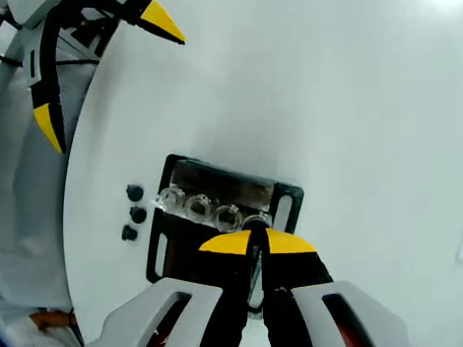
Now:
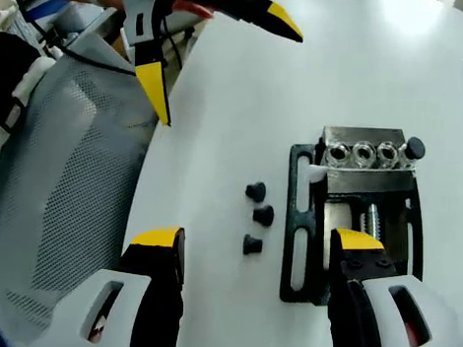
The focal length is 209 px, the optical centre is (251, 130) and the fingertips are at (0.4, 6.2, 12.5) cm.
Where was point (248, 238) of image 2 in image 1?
[126, 228]
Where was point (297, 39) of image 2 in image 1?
[180, 43]
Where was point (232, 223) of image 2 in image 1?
[117, 212]
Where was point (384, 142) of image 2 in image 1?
[229, 204]
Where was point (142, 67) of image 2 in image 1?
[36, 109]
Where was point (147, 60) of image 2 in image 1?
[39, 103]
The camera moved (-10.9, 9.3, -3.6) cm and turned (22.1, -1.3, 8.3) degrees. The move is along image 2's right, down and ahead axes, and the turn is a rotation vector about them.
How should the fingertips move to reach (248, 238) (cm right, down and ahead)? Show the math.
Same point in image 1: (126, 228)
Lens distortion: too large to triangulate
Depth ≈ 16.0 cm
Right of the camera ≈ -0.3 cm
Down from the camera ≈ 9.1 cm
Offset = (right, down, depth) − fingertips = (-0.3, 9.1, 16.0) − (0.4, 6.2, 12.5) = (-0.7, 2.9, 3.5) cm
If I closed now, would that point be between the fingertips? no
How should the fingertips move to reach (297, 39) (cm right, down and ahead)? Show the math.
Same point in image 1: (180, 43)
Lens distortion: too large to triangulate
Depth ≈ 19.6 cm
Right of the camera ≈ 4.7 cm
Down from the camera ≈ -9.3 cm
Offset = (right, down, depth) − fingertips = (4.7, -9.3, 19.6) − (0.4, 6.2, 12.5) = (4.3, -15.5, 7.1) cm
If I closed now, would that point be between the fingertips? no
